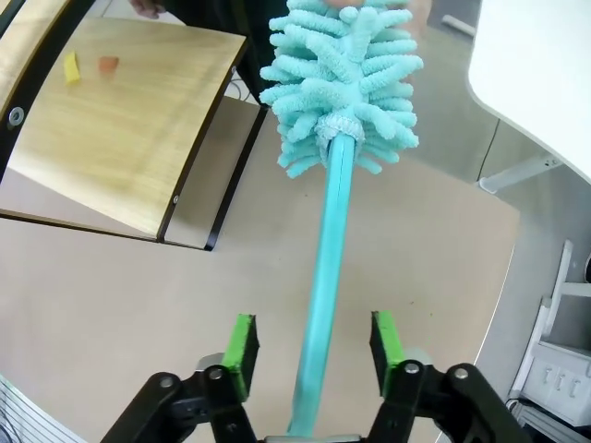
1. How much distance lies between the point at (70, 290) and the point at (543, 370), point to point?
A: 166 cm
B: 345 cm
A
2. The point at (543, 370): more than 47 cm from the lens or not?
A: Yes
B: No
A
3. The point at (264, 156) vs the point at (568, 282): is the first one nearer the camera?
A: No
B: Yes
B
